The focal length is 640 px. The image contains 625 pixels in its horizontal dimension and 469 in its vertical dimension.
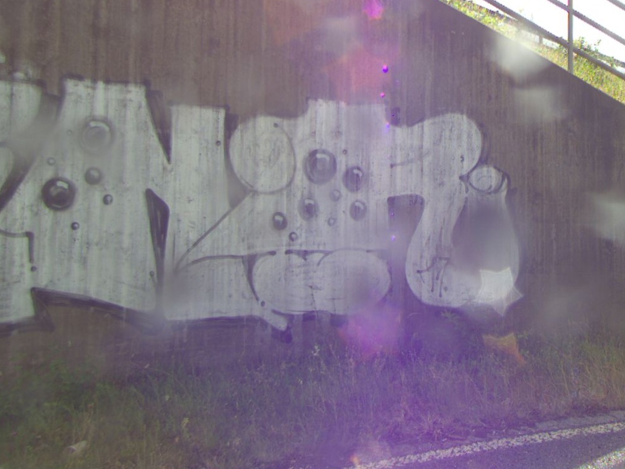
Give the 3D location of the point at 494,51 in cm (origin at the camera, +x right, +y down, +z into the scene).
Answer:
(192, -186, 641)

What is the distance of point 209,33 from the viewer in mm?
5536

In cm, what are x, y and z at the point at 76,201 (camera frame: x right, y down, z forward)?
(-181, -26, 520)

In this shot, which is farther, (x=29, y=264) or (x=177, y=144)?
(x=177, y=144)

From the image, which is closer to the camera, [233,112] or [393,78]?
[233,112]

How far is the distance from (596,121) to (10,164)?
5704 mm

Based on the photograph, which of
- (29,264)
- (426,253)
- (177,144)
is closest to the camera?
(29,264)

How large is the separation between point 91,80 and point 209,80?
0.92m

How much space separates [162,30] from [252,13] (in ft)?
2.60

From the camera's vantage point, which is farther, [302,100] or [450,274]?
[450,274]

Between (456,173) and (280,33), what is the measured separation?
216cm

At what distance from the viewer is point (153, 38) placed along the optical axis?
5344mm

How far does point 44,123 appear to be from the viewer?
16.6 feet

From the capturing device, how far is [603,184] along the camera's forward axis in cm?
671

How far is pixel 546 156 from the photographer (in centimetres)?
657

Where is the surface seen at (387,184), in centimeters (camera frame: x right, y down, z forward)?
(73, -46, 609)

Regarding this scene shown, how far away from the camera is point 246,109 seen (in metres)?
5.66

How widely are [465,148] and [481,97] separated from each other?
1.84ft

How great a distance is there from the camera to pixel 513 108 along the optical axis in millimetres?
6447

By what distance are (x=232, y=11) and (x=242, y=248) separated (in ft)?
6.53

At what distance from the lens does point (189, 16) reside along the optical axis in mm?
5467

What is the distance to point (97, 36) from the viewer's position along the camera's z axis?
5.24 m

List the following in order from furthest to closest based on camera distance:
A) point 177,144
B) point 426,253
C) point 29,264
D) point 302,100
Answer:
1. point 426,253
2. point 302,100
3. point 177,144
4. point 29,264
